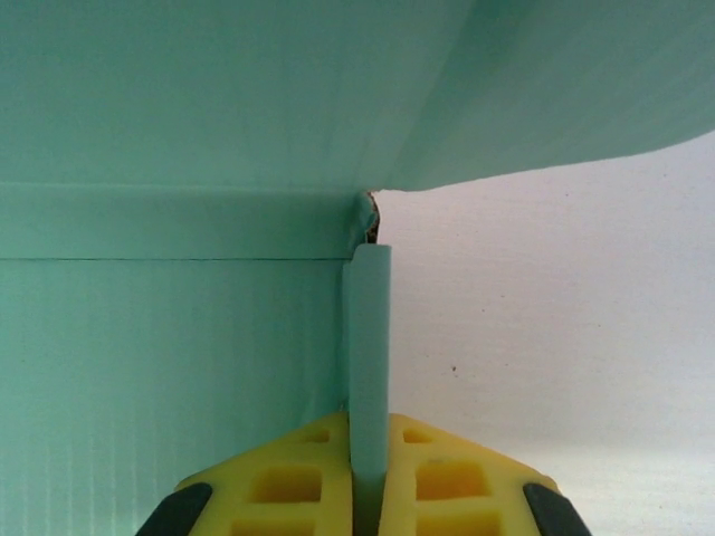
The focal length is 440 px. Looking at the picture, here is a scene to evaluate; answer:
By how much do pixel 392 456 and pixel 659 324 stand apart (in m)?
0.07

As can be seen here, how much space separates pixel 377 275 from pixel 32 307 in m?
0.09

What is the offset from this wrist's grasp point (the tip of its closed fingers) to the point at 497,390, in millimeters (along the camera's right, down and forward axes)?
(30, -8, 5)

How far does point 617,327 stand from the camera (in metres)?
0.10

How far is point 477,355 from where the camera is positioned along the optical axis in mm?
98

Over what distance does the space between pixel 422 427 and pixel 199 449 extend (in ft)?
0.18

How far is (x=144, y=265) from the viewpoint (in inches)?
3.95

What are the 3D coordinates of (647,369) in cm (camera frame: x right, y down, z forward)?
(6.6, 2.3, 9.9)

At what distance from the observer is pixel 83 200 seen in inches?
3.84

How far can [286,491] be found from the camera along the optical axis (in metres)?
0.07

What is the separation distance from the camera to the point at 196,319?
10.2 cm

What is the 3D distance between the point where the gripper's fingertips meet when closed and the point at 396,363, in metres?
0.02

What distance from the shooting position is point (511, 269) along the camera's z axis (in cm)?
9.8

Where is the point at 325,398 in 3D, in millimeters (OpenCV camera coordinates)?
(-8, 31, 104)

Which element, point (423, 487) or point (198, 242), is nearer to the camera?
point (423, 487)

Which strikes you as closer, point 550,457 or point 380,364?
point 380,364

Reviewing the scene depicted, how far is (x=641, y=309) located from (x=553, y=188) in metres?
0.04

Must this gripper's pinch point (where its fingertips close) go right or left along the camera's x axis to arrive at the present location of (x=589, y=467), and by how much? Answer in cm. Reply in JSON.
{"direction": "right", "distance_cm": 5.2}

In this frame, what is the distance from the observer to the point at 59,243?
0.10 meters

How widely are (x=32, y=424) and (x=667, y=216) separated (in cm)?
15.2

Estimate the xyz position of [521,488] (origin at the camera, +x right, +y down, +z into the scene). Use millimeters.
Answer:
(23, 32, 63)

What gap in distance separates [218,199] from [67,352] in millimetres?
50

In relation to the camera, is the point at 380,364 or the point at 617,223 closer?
the point at 380,364

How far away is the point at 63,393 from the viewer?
10.0 cm
